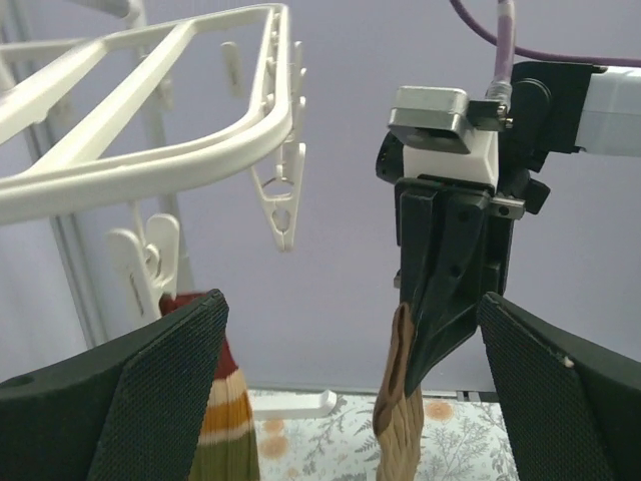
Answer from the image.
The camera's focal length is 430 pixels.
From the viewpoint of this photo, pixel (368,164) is 62.2 cm away.
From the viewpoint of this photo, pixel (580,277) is 61.9 cm away.
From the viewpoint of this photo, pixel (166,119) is 66.6 cm away.
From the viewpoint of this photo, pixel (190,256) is 72.8 cm away.
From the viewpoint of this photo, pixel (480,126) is 23.3 cm away.
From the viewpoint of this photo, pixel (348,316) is 70.4 cm away.
